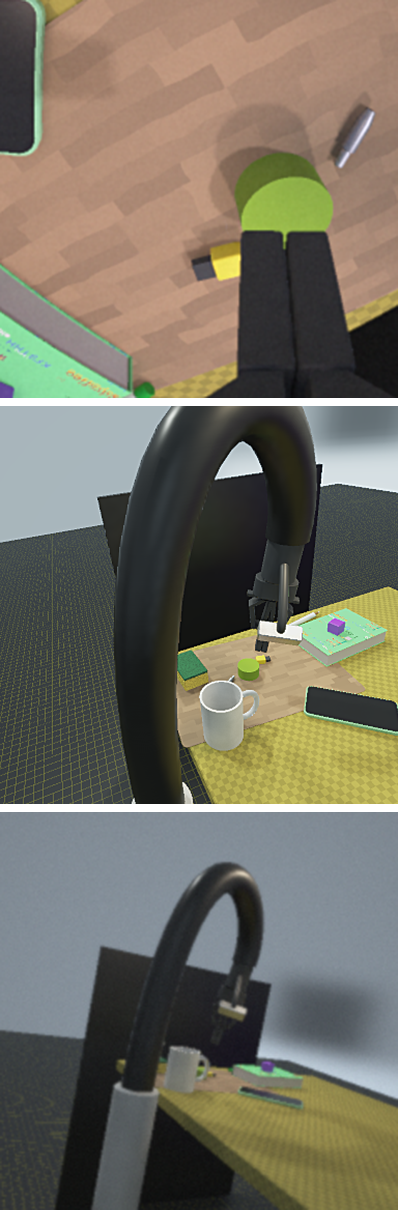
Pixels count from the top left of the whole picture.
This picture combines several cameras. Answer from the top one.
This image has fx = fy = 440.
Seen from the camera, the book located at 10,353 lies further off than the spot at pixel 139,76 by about 57 mm.
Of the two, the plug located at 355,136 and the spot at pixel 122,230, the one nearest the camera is the plug located at 355,136.
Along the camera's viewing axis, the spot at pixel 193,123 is 207 mm out.
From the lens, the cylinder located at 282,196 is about 204 mm away.
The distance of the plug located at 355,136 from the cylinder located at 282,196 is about 49 mm.
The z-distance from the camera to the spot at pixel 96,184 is 222 mm.
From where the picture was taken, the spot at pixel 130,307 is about 275 mm away.
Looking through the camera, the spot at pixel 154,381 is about 326 mm away.
